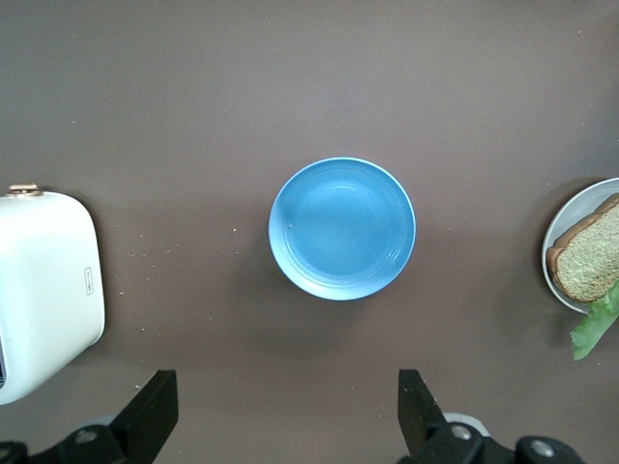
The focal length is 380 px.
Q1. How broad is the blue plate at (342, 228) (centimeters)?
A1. 19.8cm

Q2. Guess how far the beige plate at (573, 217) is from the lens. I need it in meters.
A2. 0.518m

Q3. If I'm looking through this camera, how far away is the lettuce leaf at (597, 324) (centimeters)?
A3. 50.9cm

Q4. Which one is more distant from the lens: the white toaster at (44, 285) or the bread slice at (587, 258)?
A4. the bread slice

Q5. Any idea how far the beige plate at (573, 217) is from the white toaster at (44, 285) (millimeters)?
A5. 681mm

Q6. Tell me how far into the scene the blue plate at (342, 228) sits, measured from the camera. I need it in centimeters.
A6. 52.7cm

